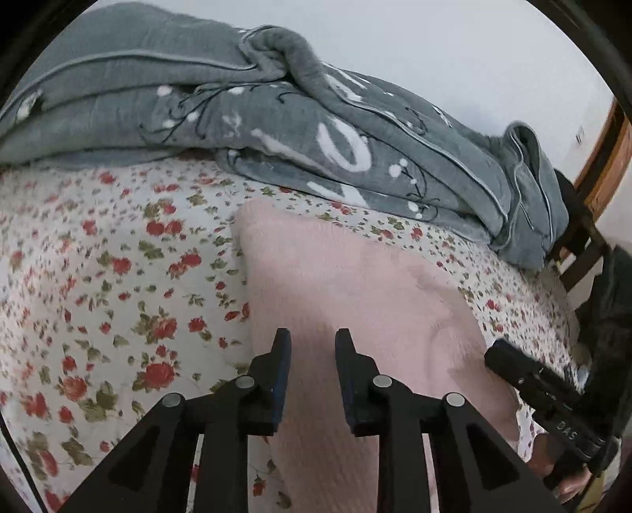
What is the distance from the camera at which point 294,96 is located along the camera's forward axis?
0.870 feet

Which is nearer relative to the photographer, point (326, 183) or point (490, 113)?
point (326, 183)

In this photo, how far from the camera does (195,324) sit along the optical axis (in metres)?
0.171

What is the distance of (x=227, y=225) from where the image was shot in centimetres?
25.6

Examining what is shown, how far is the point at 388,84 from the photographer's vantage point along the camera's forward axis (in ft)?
1.496

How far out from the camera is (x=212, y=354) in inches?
6.30

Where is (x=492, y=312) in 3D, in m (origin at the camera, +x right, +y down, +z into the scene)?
(0.292, 0.061, 0.311)

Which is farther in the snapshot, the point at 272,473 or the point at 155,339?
the point at 155,339

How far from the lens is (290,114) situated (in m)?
0.261

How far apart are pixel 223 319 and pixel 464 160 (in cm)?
46.7

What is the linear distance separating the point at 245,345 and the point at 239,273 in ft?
0.236

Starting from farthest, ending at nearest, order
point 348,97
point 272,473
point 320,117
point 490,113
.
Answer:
point 490,113 > point 348,97 > point 320,117 > point 272,473

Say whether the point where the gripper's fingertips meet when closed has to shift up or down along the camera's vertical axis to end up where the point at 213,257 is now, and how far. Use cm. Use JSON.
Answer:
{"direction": "up", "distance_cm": 5.1}

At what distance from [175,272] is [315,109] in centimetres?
27.0

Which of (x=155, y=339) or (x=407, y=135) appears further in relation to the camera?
(x=407, y=135)

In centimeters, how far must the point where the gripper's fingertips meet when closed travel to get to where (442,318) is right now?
12.5

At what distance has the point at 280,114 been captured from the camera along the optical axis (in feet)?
0.844

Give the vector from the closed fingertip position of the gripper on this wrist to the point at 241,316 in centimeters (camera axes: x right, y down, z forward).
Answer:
(-5.7, -0.1, 6.0)

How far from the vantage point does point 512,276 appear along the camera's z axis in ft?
1.481

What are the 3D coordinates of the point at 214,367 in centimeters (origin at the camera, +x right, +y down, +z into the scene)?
(-6.9, 6.6, 15.4)

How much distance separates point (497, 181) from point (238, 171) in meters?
0.527

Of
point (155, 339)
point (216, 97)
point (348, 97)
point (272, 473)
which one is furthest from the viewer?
point (348, 97)

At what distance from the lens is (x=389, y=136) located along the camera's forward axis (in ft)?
1.046

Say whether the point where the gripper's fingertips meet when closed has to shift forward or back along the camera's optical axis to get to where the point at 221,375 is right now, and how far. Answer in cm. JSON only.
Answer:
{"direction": "forward", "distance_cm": 2.2}

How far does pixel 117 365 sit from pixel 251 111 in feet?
0.989

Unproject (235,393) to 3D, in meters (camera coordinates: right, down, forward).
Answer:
(-0.025, 0.039, 0.070)

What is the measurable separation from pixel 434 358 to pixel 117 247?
298mm
